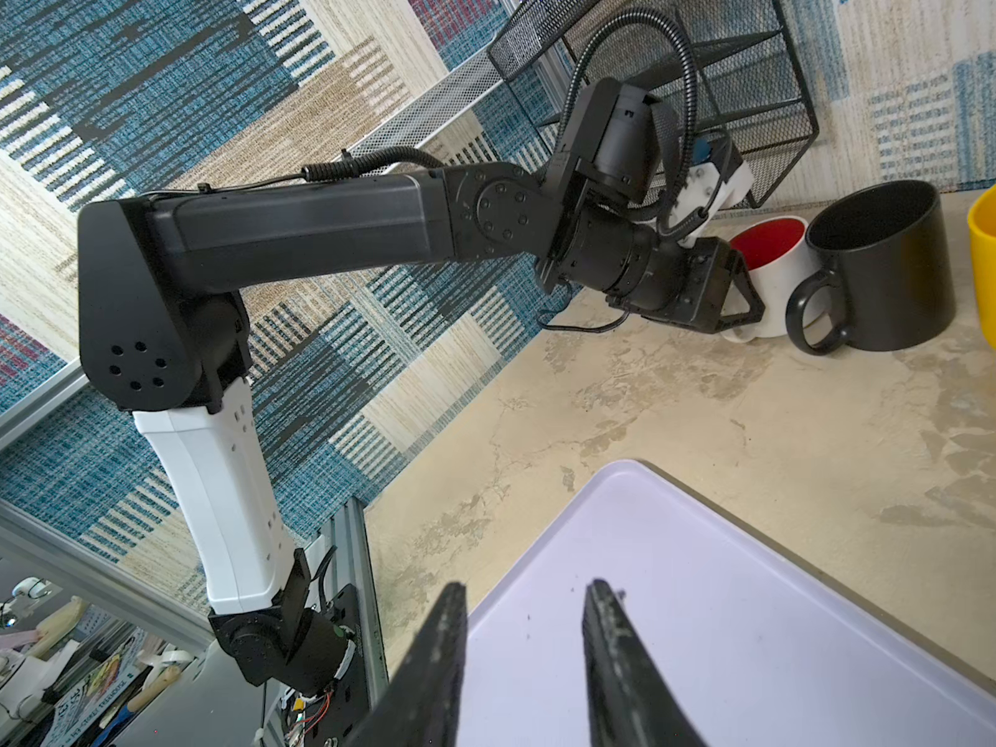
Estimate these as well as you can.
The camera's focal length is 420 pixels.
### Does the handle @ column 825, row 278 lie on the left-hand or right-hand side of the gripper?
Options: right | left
right

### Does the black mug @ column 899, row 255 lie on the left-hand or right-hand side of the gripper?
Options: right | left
right

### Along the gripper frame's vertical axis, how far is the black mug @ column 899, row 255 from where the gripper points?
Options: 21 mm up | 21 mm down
21 mm up

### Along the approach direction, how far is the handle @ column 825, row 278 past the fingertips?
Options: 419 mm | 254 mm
254 mm

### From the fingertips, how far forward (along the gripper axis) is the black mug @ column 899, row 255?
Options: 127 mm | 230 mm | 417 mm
230 mm

